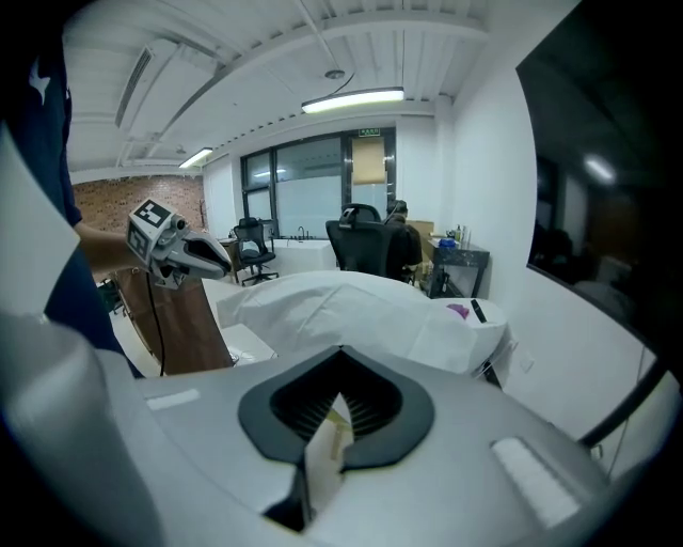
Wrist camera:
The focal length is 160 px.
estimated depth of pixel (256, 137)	245.9 cm
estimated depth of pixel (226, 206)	325.8 cm
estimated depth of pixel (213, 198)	329.2 cm
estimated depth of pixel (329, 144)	261.7 cm
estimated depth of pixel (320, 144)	265.5 cm
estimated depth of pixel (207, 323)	72.6 cm
